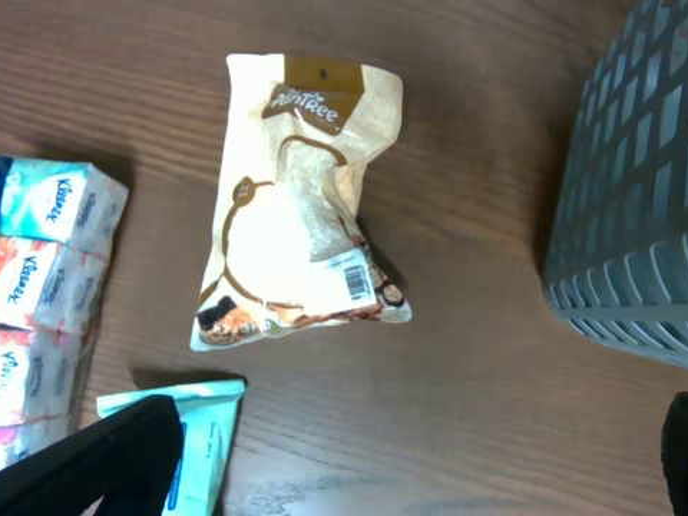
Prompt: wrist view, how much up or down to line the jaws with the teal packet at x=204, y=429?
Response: down by 159mm

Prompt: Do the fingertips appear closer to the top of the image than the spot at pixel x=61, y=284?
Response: no

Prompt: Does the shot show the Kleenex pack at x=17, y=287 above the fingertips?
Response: yes

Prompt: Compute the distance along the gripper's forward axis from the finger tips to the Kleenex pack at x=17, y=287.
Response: roughly 166mm

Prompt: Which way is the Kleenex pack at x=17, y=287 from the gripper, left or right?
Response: left

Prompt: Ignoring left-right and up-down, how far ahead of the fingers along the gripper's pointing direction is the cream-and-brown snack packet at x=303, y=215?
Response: roughly 243mm

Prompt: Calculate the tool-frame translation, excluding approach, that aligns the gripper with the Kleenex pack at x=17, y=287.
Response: left by 226mm and down by 63mm

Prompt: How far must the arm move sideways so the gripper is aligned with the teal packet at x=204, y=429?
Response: left by 126mm

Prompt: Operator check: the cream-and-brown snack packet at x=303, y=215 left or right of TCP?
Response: left

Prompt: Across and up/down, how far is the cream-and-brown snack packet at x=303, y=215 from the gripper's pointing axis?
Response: left by 69mm and down by 48mm

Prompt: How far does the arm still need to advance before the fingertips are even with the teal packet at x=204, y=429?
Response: roughly 149mm

